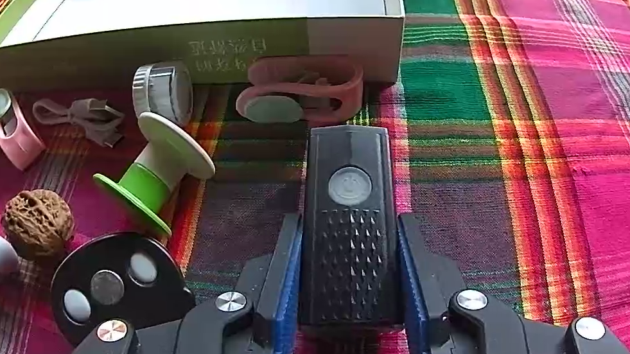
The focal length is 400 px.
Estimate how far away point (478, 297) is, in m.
0.076
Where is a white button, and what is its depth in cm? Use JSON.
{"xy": [349, 187], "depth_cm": 11.4}
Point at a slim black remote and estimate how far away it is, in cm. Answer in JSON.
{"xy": [349, 239], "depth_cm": 10.5}
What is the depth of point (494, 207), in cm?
13.3
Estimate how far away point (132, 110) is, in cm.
16.2
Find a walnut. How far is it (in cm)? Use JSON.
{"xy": [35, 218], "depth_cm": 10.4}
